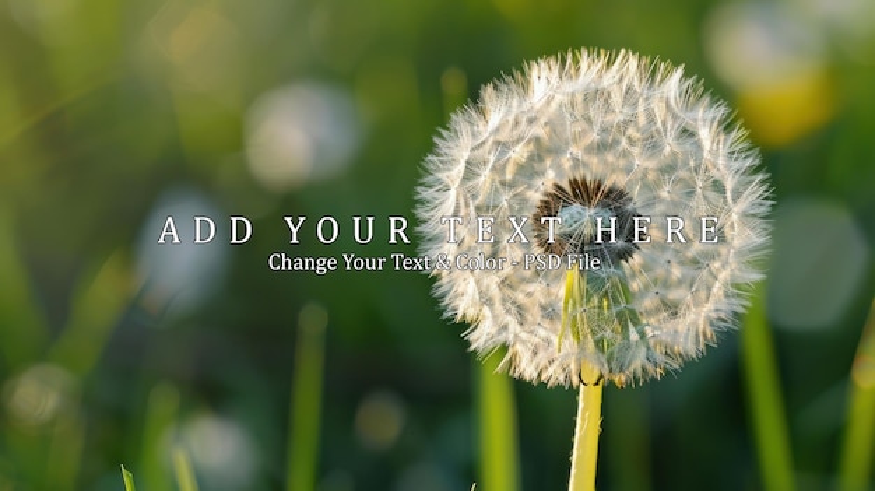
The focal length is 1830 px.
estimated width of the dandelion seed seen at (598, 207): 2 inches
